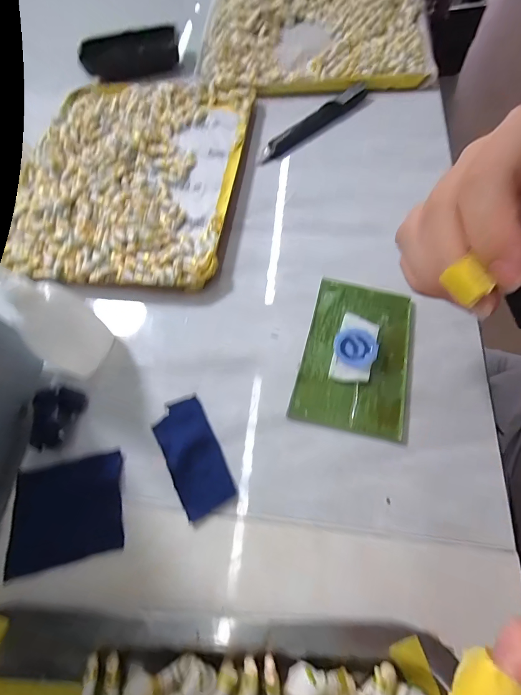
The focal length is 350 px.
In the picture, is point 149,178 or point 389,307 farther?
point 149,178

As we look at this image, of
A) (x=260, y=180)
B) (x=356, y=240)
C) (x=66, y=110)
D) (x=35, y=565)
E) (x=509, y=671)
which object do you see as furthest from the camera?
(x=66, y=110)

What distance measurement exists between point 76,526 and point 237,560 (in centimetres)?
9.8

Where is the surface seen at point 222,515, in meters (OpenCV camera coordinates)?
(-0.022, 0.096, 0.202)

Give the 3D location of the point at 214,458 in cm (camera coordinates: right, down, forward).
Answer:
(-2.8, 6.8, 21.6)

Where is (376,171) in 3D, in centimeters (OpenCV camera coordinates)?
(10.1, -15.4, 31.0)

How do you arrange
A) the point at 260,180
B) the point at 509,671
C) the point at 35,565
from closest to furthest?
the point at 509,671, the point at 35,565, the point at 260,180

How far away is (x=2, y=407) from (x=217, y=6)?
0.488 metres

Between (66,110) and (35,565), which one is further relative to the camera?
(66,110)

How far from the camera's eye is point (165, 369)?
0.800ft

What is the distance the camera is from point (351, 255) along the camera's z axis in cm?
27.5

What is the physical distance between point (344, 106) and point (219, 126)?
0.121 meters

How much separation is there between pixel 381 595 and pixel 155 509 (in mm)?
129

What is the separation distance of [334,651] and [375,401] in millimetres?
126

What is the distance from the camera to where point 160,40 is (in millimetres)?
397

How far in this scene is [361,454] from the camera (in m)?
0.212

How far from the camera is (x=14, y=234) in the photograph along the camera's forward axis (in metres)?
0.293

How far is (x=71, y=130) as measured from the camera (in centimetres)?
34.6

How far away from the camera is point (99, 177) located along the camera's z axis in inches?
12.40

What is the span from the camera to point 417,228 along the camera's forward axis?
155 millimetres

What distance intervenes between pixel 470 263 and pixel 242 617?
0.607ft

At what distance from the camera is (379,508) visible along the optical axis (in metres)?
0.198

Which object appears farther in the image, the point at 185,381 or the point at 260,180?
the point at 260,180
